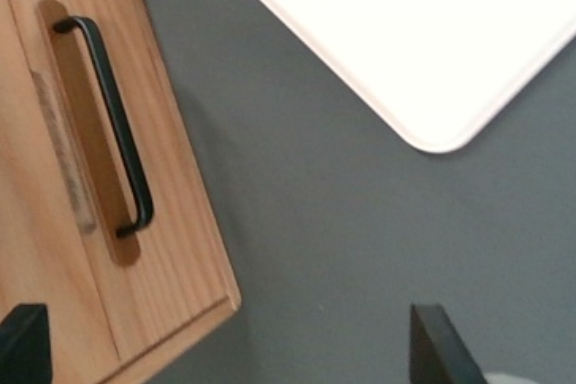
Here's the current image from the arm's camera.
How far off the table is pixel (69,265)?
~0.187 metres.

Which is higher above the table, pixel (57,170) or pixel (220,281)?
Pixel (57,170).

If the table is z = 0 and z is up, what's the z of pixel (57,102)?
~0.150 metres.

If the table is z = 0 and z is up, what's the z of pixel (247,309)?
~0.000 metres.

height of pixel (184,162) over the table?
~0.017 metres.

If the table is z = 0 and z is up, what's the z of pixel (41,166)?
~0.184 metres.

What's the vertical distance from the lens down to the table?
~0.484 metres.

